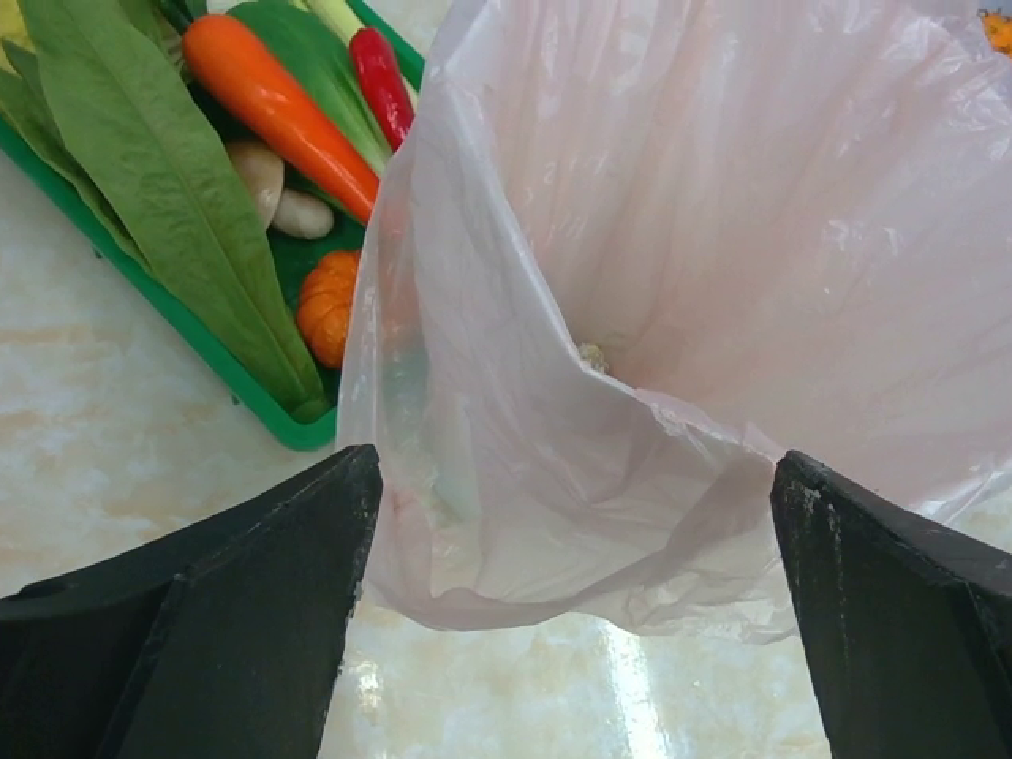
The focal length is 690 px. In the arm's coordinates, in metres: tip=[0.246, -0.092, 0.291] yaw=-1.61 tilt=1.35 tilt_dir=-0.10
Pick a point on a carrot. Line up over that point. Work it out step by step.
Carrot: pixel (234, 64)
Going straight down, the gripper lands at: (491, 554)
Gap right in the image ≈ -0.148 m
Gap up in the image ≈ 0.278 m
Image right, in the arm's axes = (cos(yaw), sin(yaw)) = (cos(-1.61), sin(-1.61)) = (-0.039, -0.999)
Image up, in the arm's axes = (-sin(yaw), cos(yaw)) = (0.999, -0.039)
Move = gap right × image right + gap up × image up = -0.148 × (-0.039, -0.999) + 0.278 × (0.999, -0.039) = (0.283, 0.137) m
Goal = tip + move = (0.246, -0.092) + (0.283, 0.137) = (0.529, 0.045) m
Length of the move = √(0.283² + 0.137²) = 0.314 m
Lined up already (within 0.02 m)? 0.314 ≥ 0.02, so no
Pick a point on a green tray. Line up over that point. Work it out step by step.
Green tray: pixel (318, 435)
Going straight down, the gripper lands at: (491, 554)
Gap right in the image ≈ -0.071 m
Gap up in the image ≈ 0.083 m
Image right, in the arm's axes = (cos(yaw), sin(yaw)) = (cos(-1.61), sin(-1.61)) = (-0.039, -0.999)
Image up, in the arm's axes = (-sin(yaw), cos(yaw)) = (0.999, -0.039)
Move = gap right × image right + gap up × image up = -0.071 × (-0.039, -0.999) + 0.083 × (0.999, -0.039) = (0.086, 0.068) m
Goal = tip + move = (0.246, -0.092) + (0.086, 0.068) = (0.332, -0.024) m
Length of the move = √(0.086² + 0.068²) = 0.110 m
Lined up already (within 0.02 m)? 0.110 ≥ 0.02, so no
